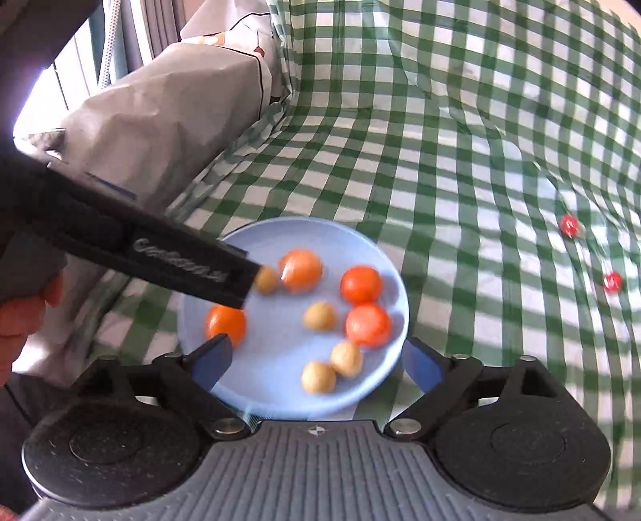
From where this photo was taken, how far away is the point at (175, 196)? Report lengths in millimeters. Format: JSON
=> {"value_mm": 343}
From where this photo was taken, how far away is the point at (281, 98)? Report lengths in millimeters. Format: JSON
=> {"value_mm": 485}
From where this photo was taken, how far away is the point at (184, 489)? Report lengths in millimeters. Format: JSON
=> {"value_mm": 37}
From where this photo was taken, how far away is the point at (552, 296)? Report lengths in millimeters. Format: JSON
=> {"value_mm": 279}
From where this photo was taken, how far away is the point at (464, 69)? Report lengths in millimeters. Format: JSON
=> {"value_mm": 408}
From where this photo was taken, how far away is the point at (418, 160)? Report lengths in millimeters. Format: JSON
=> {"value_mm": 435}
